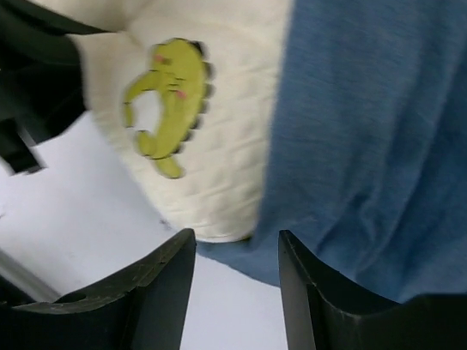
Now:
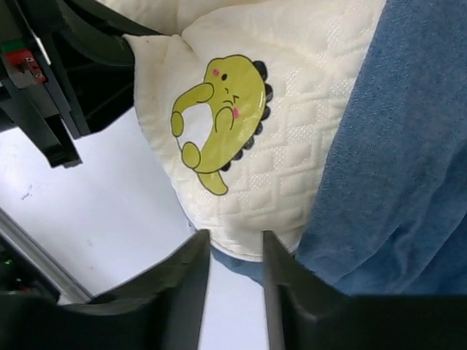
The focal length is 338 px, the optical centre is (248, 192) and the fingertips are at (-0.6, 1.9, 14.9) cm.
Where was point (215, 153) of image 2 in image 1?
[168, 137]
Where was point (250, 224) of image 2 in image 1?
[209, 203]
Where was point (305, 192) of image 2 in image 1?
[256, 165]
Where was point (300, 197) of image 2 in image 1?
[252, 170]
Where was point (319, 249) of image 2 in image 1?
[279, 222]
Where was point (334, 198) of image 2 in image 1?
[281, 166]
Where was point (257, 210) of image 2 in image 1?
[214, 188]
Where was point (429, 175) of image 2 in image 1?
[376, 136]
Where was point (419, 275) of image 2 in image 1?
[388, 242]
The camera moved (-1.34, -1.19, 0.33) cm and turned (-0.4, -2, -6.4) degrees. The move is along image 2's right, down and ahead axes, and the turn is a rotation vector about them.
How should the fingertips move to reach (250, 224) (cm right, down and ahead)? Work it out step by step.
Match in image 1: (209, 203)
Lens distortion: small
Corrected for the turn = (209, 203) rotated by (0.4, 2, 6.4) degrees = (220, 197)
Disparity in x = 220 - 250 = -30 px
Pixels from centre = 220 - 248 = -28 px
Depth = (focal length * move right - pixels from centre * move ahead) / disparity = (338 * (-1.34) - (-28) * 0.33) / (-30) = (-452.92 - (-9.24)) / (-30) = -443.68 / (-30) = 14.8 cm
Right of the camera = (x - centre x) * depth / focal length = (250 - 248) * 14.8 / 338 = 0.1 cm
Down from the camera = (y - centre y) * depth / focal length = (224 - 192) * 14.8 / 338 = 1.4 cm
From the fingertips = (right, down, depth) - fingertips = (0.1, 1.4, 14.8) - (-0.6, 1.9, 14.9) = (0.7, -0.5, -0.1) cm
Between the fingers? yes
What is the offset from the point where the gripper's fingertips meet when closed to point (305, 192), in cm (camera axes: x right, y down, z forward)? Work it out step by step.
Match in image 1: (256, 165)
Lens distortion: small
Corrected for the turn = (256, 165) rotated by (0.4, 2, 6.4) degrees = (271, 164)
Disparity in x = 271 - 305 = -34 px
Pixels from centre = 271 - 248 = 23 px
Depth = (focal length * move right - pixels from centre * move ahead) / disparity = (338 * (-1.34) - 23 * 0.33) / (-34) = (-452.92 - 7.59) / (-34) = -460.51 / (-34) = 13.5 cm
Right of the camera = (x - centre x) * depth / focal length = (305 - 248) * 13.5 / 338 = 2.3 cm
Down from the camera = (y - centre y) * depth / focal length = (192 - 192) * 13.5 / 338 = 0.0 cm
From the fingertips = (right, down, depth) - fingertips = (2.3, 0.0, 13.5) - (-0.6, 1.9, 14.9) = (2.9, -1.9, -1.4) cm
Between the fingers? no
